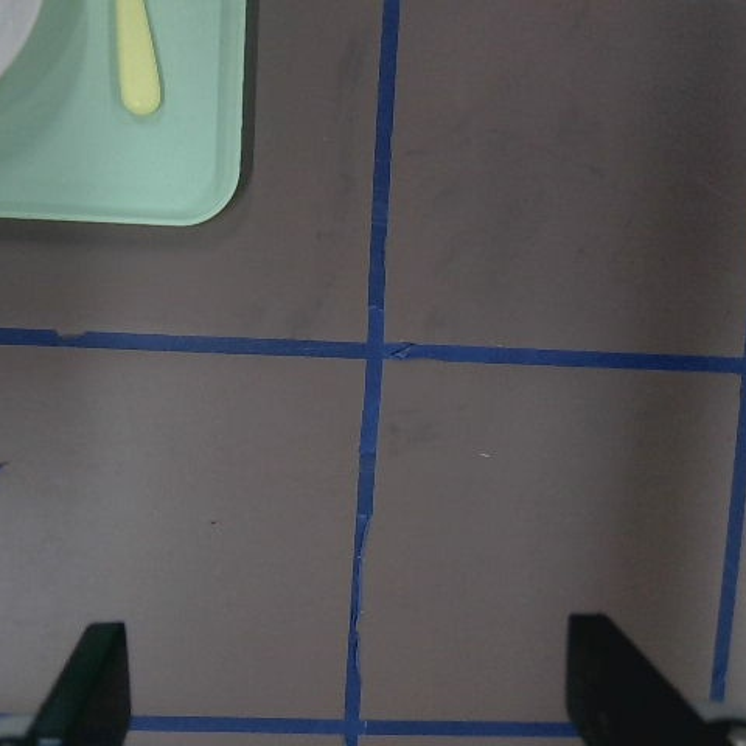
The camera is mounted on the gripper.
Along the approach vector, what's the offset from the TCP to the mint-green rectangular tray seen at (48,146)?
26.7 centimeters

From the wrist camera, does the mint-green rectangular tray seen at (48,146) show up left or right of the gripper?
left

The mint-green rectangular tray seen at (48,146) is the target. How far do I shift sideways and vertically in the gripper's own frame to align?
left: 15.1 centimeters; up: 16.1 centimeters

